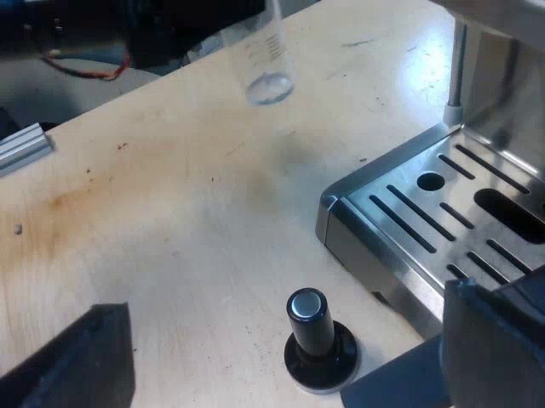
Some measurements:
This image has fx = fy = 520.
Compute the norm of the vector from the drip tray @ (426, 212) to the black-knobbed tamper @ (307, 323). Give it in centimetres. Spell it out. twelve centimetres
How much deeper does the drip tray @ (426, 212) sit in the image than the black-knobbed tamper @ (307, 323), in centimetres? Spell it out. five centimetres
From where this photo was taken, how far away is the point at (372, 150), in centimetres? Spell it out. forty-nine centimetres
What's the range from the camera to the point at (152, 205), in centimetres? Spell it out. fifty centimetres
